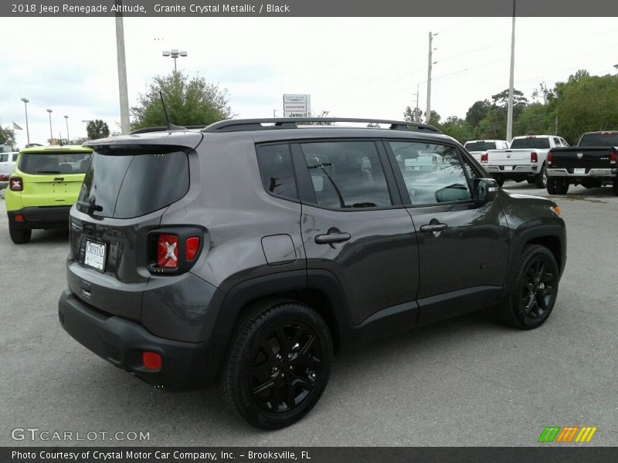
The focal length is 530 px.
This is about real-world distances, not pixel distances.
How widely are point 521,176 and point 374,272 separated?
660 inches

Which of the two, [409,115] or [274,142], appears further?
[409,115]

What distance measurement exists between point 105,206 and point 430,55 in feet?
138

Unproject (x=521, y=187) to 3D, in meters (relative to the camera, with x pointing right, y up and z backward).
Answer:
(8.20, 1.72, -20.52)

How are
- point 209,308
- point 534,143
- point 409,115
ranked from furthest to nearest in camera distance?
point 409,115, point 534,143, point 209,308

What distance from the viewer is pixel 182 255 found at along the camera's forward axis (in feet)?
8.90

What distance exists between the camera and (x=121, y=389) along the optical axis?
355 cm

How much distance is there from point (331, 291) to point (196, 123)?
26.7m

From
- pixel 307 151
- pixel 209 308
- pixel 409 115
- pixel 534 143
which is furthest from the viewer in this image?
pixel 409 115

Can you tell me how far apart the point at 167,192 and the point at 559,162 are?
15.1m

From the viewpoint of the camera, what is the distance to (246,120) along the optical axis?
3223 mm

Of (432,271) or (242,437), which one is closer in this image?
(242,437)

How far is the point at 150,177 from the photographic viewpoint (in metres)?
2.89

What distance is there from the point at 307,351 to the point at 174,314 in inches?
33.0

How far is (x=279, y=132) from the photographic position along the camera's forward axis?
3.23 metres

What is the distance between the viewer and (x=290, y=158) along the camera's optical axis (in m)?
3.21

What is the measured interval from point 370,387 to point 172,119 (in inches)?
1035

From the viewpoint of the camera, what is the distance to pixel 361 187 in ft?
11.4

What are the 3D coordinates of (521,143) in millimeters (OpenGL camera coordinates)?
(8272, 3438, -20625)

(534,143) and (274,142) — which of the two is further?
(534,143)

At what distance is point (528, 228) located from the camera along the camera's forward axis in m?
4.43

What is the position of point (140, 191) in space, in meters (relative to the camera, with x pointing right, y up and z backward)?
(-0.91, 0.22, -2.88)

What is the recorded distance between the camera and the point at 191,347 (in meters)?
2.71
